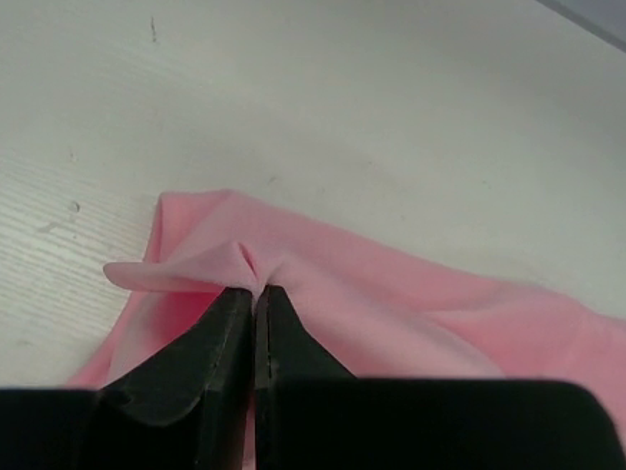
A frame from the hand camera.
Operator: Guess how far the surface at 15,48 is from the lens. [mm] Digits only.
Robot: 275
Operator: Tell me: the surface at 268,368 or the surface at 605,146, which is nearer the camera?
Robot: surface at 268,368
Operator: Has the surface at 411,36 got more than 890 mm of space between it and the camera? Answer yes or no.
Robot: no
